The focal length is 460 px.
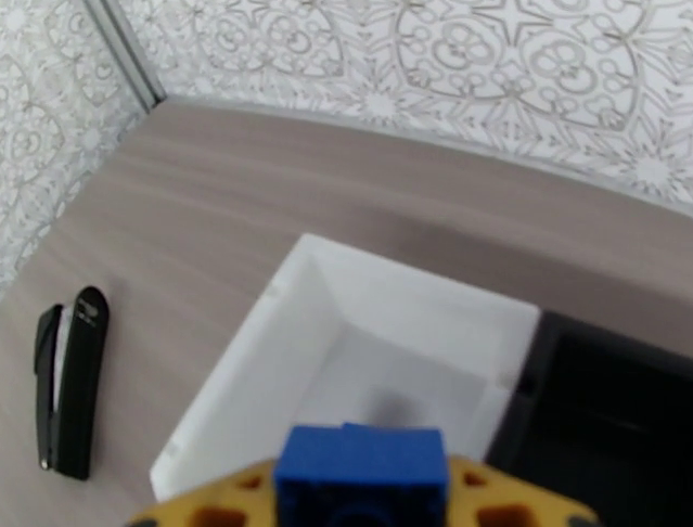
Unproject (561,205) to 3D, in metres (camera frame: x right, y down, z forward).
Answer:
(0.152, -0.041, 0.294)

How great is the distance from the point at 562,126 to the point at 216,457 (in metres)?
0.322

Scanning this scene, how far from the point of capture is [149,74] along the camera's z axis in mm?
532

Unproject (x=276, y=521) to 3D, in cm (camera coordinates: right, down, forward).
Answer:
(-1.2, 4.3, 6.5)

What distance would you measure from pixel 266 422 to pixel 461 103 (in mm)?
280

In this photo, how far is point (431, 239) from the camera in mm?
305

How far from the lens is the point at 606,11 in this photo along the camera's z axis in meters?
0.212

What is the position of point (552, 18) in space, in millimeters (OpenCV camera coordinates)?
(134, -160, 240)

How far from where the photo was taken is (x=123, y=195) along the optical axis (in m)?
0.427

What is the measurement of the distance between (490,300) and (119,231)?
353mm

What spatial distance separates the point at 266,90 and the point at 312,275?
0.309 meters

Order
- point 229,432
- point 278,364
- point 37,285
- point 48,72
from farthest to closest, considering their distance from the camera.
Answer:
point 48,72 > point 37,285 > point 278,364 > point 229,432

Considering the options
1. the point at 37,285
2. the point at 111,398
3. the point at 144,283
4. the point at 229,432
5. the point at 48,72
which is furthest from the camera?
the point at 48,72

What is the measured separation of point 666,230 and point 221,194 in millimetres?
360

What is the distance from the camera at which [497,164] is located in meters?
0.329

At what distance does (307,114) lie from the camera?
1.476ft

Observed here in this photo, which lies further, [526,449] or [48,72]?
[48,72]

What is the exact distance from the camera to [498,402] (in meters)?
0.159

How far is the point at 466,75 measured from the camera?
0.319 meters

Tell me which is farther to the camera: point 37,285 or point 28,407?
point 37,285

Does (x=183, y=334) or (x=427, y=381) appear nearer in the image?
(x=427, y=381)

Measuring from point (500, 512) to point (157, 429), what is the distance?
265mm

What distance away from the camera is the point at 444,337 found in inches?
8.81
